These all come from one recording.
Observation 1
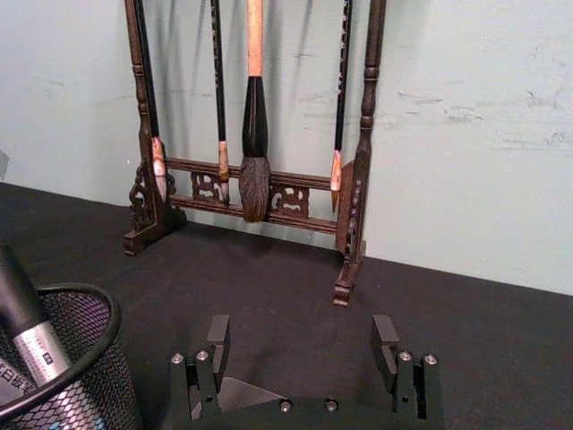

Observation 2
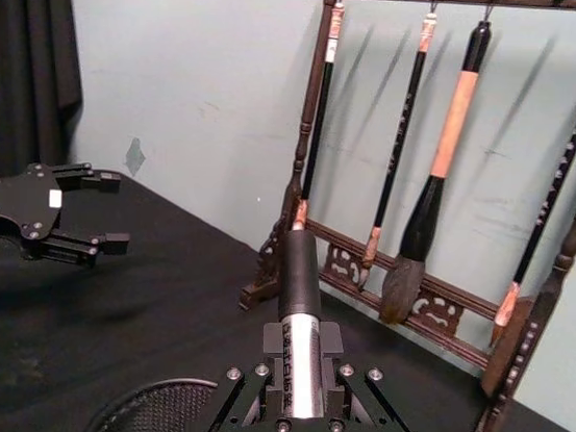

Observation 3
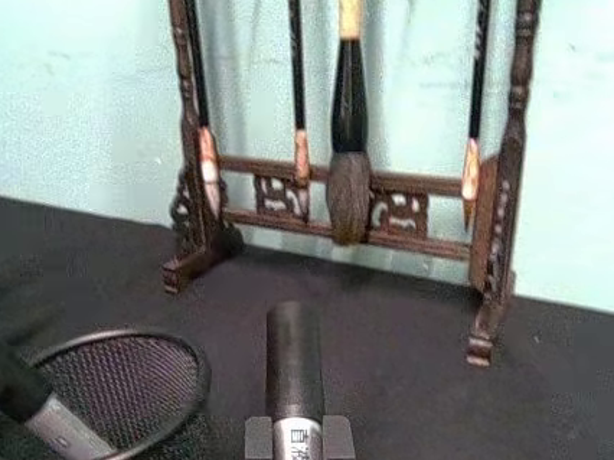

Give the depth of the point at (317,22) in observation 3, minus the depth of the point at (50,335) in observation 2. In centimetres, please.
7.6
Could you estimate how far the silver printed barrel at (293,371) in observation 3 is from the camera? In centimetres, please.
16.1
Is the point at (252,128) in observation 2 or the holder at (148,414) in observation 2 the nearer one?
holder at (148,414) in observation 2
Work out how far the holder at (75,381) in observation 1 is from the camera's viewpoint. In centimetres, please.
13.4
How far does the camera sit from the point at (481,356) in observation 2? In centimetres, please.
34.8
